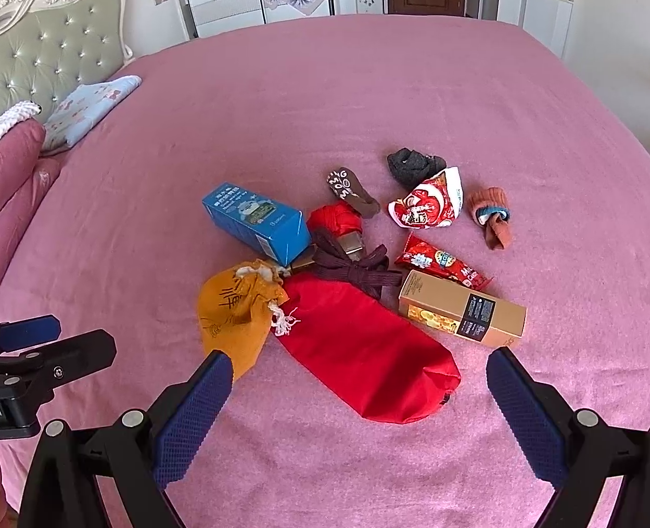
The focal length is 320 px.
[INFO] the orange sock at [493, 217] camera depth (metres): 0.33
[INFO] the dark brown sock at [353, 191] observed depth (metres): 0.41
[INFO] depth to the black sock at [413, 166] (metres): 0.40
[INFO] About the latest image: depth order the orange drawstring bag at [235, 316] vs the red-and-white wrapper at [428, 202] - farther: red-and-white wrapper
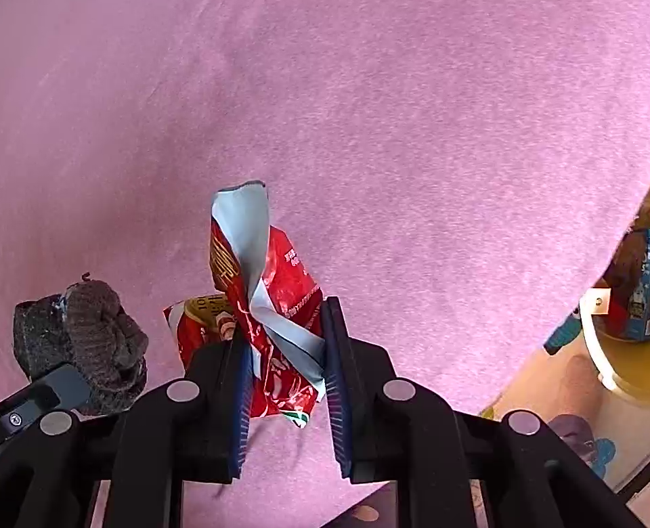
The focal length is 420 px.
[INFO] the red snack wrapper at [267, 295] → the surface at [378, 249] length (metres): 0.14
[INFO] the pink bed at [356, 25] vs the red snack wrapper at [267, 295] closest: red snack wrapper
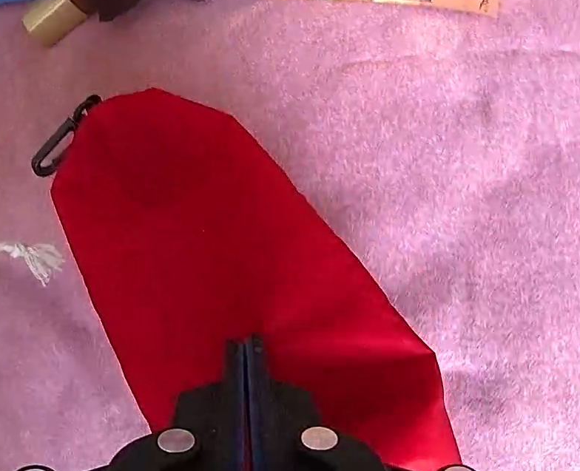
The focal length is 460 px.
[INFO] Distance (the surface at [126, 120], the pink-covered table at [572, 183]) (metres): 0.19
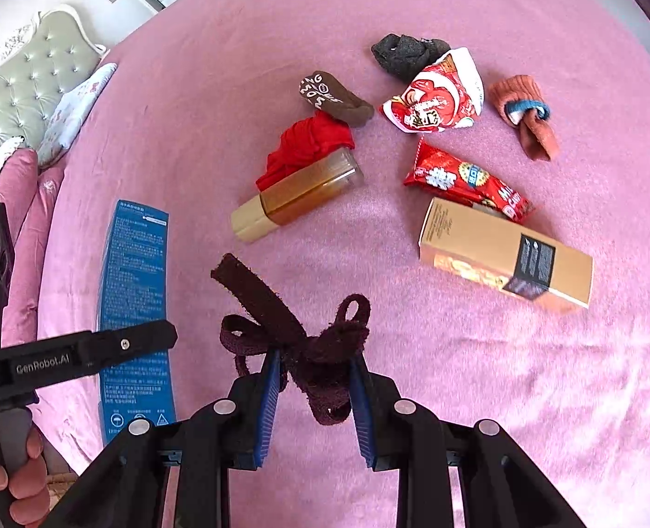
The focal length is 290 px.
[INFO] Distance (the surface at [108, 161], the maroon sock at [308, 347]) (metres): 0.65
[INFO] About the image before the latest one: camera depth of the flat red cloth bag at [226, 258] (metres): 0.14
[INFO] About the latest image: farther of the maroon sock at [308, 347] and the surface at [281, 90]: surface at [281, 90]
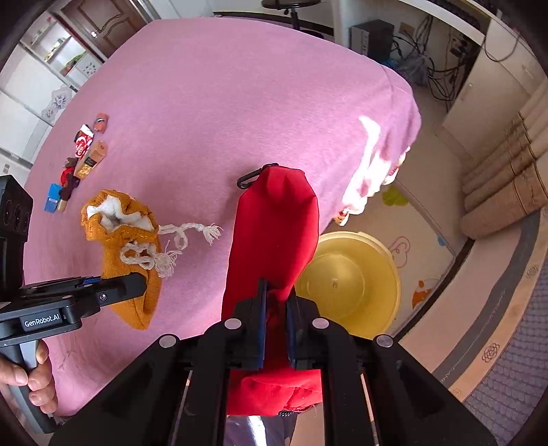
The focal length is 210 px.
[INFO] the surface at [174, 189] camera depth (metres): 0.26
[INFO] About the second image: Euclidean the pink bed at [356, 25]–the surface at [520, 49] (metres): 0.11
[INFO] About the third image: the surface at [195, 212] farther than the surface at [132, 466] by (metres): 0.08
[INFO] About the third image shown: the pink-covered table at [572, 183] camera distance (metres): 0.17
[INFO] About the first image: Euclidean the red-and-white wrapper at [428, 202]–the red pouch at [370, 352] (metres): 0.19
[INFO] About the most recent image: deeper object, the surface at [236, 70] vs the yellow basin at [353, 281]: yellow basin at [353, 281]
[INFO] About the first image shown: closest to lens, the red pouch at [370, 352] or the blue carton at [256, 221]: red pouch
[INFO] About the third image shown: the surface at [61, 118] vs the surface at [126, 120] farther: surface at [61, 118]
